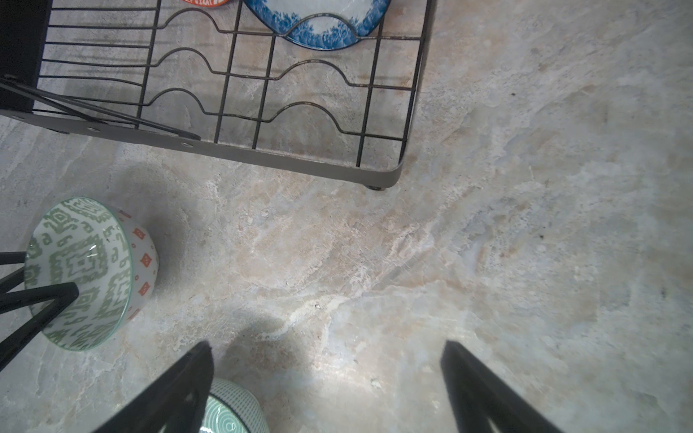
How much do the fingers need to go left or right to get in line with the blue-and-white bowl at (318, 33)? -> Left by 1.3 centimeters
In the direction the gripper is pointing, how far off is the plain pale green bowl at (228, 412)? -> 2.8 centimeters
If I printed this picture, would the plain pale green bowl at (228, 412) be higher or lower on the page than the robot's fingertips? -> Lower
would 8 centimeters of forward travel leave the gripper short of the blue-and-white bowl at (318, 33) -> Yes
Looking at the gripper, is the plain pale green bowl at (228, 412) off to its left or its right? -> Left
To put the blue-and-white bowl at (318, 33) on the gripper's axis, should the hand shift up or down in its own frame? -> Up
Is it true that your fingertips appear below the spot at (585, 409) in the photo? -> No
